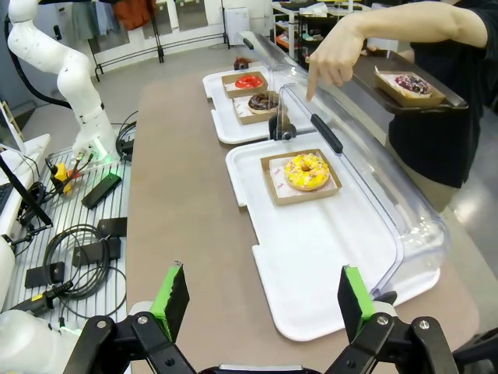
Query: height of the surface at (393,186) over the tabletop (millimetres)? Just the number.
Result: 191
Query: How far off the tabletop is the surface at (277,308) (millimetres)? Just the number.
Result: 24
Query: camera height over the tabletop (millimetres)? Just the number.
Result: 434
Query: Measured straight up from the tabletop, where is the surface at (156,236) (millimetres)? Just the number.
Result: 0
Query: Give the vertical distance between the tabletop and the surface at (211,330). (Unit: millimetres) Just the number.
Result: 0
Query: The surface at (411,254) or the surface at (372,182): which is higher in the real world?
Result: surface at (372,182)
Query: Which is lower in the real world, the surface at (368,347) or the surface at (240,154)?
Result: surface at (240,154)
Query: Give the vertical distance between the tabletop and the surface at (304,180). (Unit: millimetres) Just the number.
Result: 33
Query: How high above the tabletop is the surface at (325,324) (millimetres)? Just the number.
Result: 21
